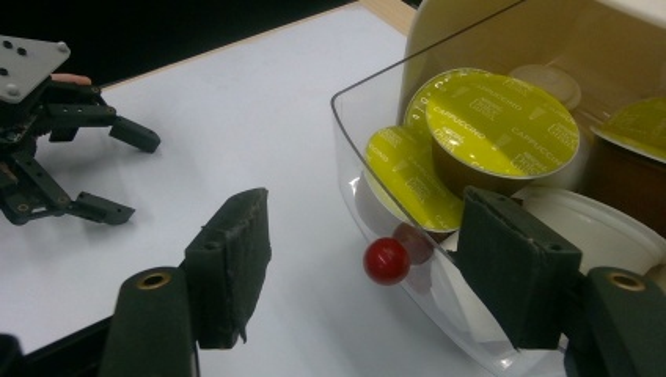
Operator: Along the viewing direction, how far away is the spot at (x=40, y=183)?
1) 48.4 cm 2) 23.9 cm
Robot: 2
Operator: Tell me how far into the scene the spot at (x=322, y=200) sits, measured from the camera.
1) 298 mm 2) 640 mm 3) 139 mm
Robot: 1
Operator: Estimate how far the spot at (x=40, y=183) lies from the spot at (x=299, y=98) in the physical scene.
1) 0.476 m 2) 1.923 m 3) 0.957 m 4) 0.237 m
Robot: 4
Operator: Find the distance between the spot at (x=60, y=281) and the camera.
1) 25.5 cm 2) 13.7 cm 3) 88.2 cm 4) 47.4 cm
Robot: 1
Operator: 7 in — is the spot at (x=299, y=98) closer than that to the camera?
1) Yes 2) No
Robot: 2
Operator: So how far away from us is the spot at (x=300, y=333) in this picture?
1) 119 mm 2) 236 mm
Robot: 2
